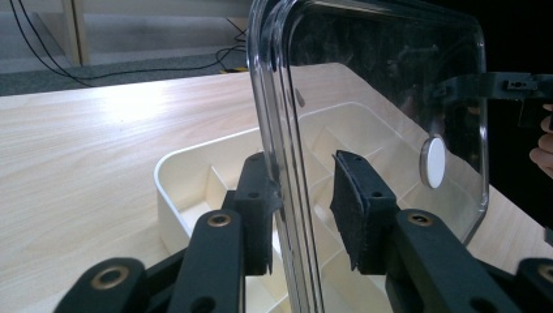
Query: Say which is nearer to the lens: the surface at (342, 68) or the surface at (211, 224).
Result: the surface at (211, 224)
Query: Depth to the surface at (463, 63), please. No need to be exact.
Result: 11 in
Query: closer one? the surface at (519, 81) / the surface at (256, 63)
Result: the surface at (256, 63)
